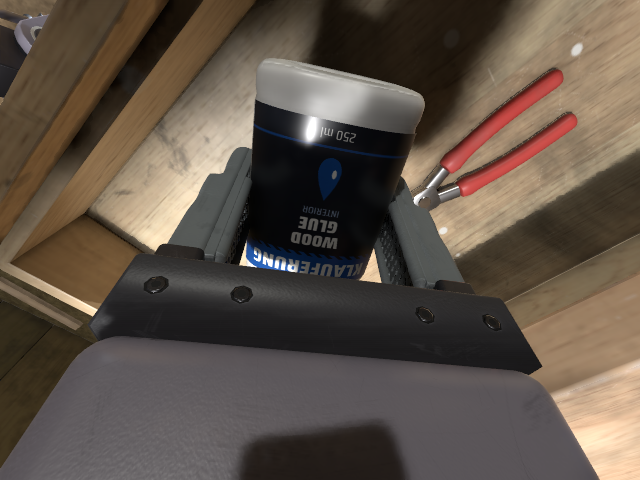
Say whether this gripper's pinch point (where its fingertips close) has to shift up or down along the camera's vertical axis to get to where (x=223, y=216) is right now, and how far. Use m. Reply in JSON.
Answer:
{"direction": "down", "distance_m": 0.022}

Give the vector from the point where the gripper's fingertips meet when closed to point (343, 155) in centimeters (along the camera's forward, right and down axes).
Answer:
(-4.7, 1.0, -0.2)

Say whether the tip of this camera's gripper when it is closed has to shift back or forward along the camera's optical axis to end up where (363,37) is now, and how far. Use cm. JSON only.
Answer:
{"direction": "forward", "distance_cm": 5.0}

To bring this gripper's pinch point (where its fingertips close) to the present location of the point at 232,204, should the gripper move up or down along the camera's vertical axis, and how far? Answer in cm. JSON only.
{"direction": "down", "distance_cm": 1.7}

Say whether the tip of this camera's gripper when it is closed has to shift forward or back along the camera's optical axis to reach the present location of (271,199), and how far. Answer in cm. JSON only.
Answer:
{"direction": "back", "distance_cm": 3.4}

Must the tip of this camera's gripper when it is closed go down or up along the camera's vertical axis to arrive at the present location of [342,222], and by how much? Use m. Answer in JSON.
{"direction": "down", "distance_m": 0.022}

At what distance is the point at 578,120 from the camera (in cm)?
23.7

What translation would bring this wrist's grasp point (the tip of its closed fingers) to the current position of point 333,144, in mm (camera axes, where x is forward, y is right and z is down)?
(-49, 6, -5)

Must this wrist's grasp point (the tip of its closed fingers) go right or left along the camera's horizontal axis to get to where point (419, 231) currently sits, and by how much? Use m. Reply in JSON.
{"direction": "right", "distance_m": 0.040}

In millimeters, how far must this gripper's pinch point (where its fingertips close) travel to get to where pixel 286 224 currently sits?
40

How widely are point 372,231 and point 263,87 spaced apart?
7.3 centimetres

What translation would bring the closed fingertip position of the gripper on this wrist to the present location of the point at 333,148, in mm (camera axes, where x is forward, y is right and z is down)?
(-49, 6, -4)

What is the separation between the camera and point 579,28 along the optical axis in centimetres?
20.3

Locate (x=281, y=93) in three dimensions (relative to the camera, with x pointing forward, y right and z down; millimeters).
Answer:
(95, -13, -50)

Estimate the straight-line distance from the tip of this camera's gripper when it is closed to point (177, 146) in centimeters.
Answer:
15.4

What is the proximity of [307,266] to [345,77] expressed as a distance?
0.079 metres

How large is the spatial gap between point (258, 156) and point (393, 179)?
0.056 metres

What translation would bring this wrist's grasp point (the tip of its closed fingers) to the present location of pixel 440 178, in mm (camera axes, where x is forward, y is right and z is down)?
(96, 108, -25)

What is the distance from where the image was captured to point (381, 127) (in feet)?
0.327

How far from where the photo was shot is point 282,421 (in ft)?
0.145
